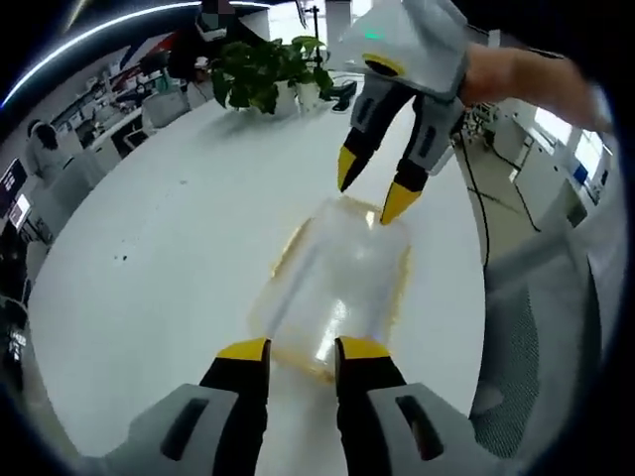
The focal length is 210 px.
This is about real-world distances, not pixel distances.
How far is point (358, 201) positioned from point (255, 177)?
0.672 ft

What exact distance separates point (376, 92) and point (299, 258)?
21.4cm

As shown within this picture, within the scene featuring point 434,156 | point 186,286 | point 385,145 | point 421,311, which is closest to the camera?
point 434,156

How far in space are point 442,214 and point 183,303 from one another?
1.401 feet

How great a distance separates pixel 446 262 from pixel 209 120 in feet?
2.949

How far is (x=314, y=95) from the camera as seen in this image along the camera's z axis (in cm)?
53.8

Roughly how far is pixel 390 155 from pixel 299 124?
0.285 m

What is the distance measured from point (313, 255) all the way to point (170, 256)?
0.231 meters

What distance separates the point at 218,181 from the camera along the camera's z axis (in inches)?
15.35

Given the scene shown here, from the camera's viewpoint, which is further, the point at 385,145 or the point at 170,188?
the point at 385,145

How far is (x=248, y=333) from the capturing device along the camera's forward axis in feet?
0.706

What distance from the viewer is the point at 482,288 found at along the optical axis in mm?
228

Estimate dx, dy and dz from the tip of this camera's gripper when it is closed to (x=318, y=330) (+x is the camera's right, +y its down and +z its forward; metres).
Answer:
(0.009, 0.049, 0.092)

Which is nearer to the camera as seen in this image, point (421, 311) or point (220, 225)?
point (421, 311)

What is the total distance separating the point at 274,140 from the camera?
0.488m

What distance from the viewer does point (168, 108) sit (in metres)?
1.601

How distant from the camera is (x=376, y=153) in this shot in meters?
0.434

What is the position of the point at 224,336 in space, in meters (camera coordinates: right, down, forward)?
(-0.103, 0.113, 0.212)

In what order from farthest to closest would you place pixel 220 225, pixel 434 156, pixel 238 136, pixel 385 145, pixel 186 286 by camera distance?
1. pixel 238 136
2. pixel 385 145
3. pixel 220 225
4. pixel 186 286
5. pixel 434 156

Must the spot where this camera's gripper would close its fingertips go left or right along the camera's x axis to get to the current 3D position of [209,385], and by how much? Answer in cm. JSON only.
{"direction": "left", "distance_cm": 3.8}

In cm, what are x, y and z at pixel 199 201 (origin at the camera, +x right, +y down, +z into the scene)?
(-21.7, -7.3, 35.7)

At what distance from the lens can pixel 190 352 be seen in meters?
0.196

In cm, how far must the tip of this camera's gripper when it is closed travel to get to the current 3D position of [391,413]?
8.5

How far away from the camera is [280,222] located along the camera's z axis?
314 millimetres

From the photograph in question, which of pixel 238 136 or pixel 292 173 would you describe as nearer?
pixel 292 173

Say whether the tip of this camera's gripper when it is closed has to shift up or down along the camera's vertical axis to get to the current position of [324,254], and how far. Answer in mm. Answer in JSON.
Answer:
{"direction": "up", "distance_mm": 31}

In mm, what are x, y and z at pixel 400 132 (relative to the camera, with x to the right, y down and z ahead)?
(251, -311, 514)
